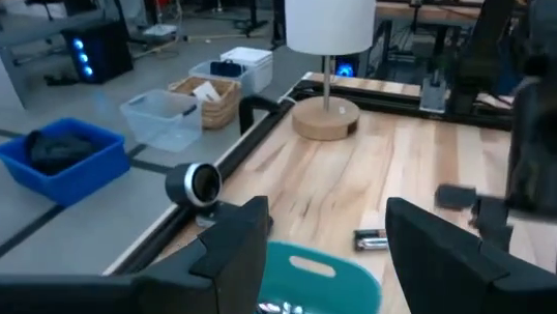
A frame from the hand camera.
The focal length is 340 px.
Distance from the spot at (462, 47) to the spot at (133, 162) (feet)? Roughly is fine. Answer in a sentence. The spot at (133, 162) and the spot at (462, 47) sit about 7 feet from each other.
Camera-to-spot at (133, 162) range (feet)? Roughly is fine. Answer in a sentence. The camera sees the spot at (133, 162) at a depth of 7 feet.
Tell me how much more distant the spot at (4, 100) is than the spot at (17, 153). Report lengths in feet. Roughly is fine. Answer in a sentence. Subtracting the depth of the spot at (17, 153) from that of the spot at (4, 100) gives 3 feet.
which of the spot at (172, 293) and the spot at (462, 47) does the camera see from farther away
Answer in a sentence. Ranking the spot at (172, 293) and the spot at (462, 47) by depth, the farther comes out as the spot at (462, 47).
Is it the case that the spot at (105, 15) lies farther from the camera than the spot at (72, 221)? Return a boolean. true
